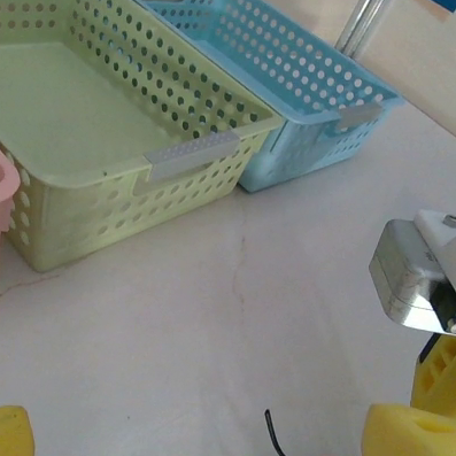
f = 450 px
Query: Please estimate how far the pale green basket at pixel (124, 131) lies ahead of the gripper tips along its pointing axis.
Result: 13.7 inches
Query: For the fingers to point straight at the pale green basket at pixel (124, 131), how much horizontal and vertical travel is needed?
Result: Left: 2.5 inches and up: 0.0 inches
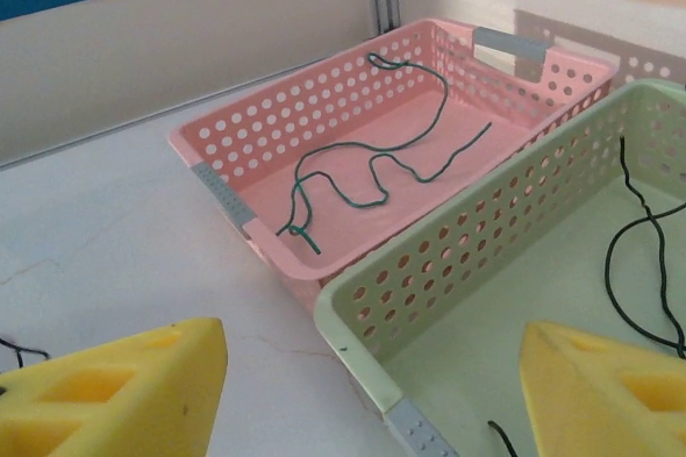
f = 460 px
Query: Please estimate how far the green basket at pixel (423, 320) lies ahead of the gripper tips along its pointing axis.
Result: 5.4 inches
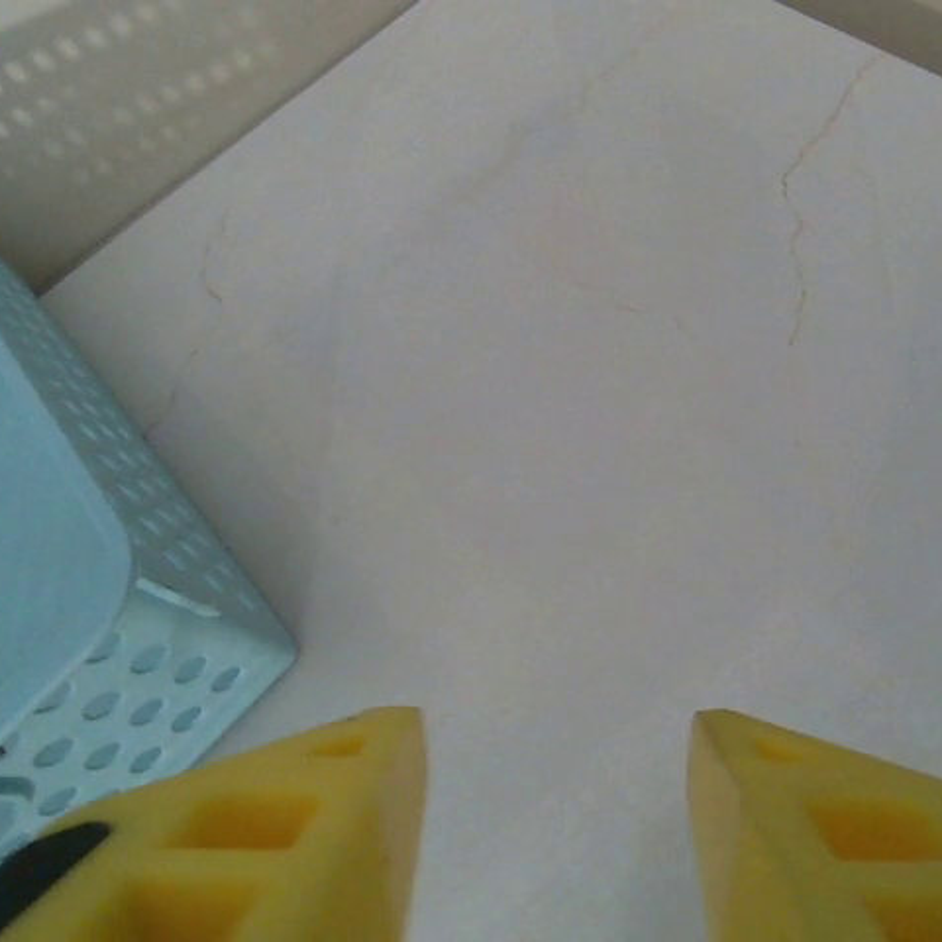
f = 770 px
Query: Please estimate how far the light blue perforated plastic basket at pixel (101, 638) lies ahead of the gripper tips along its pointing axis.
Result: 2.0 inches
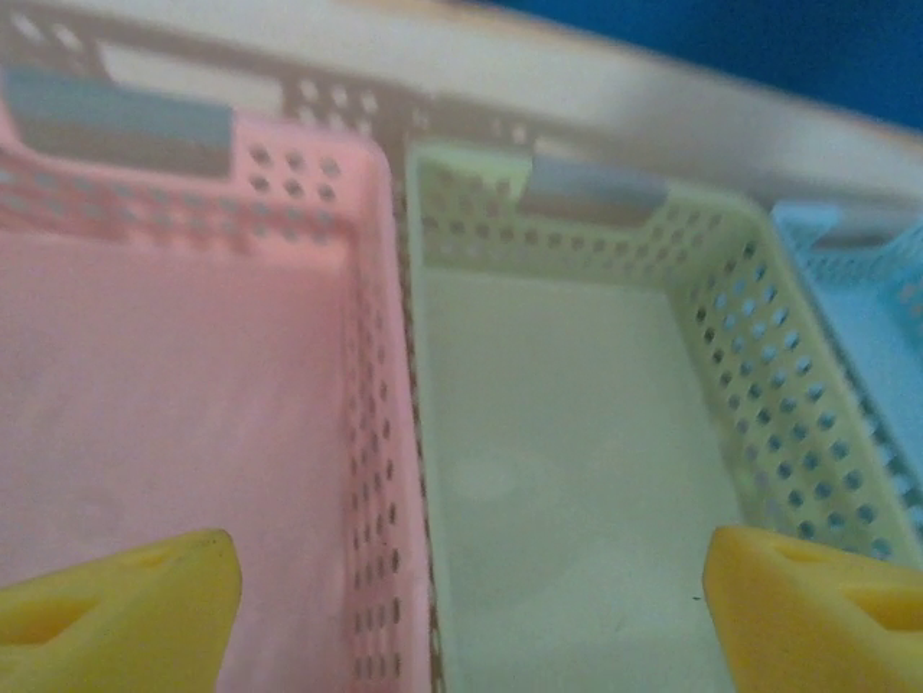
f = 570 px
Query: Please estimate how far the pink basket at pixel (204, 354) lies ahead of the gripper tips along its pointing axis.
Result: 6.4 inches
